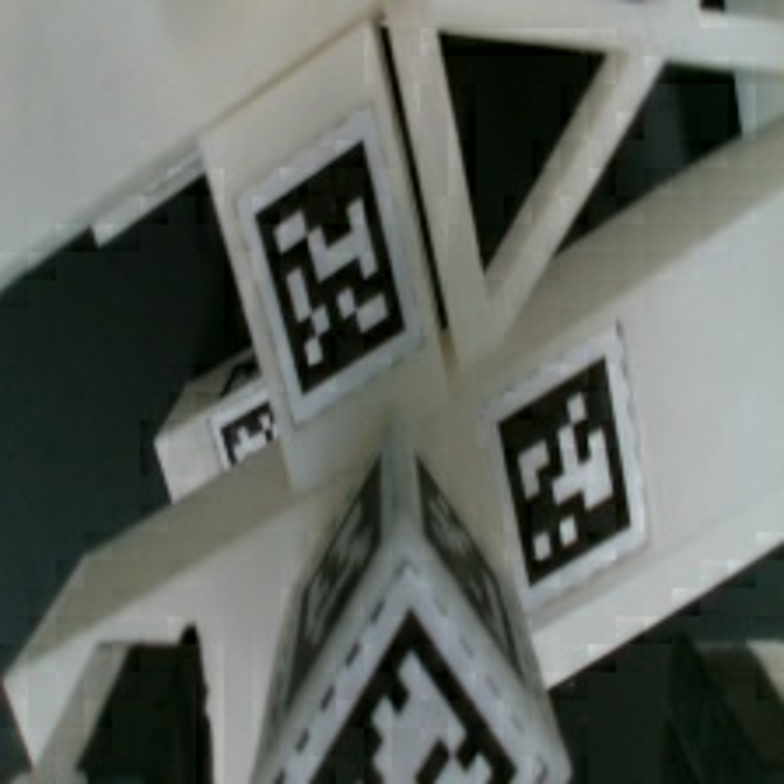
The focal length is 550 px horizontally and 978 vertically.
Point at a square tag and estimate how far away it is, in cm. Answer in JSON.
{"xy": [323, 246], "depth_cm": 9.7}
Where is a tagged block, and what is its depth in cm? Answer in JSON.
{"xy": [404, 656], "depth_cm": 7.3}
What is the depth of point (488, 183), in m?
0.193
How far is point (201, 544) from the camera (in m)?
0.110
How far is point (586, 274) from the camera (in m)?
0.112
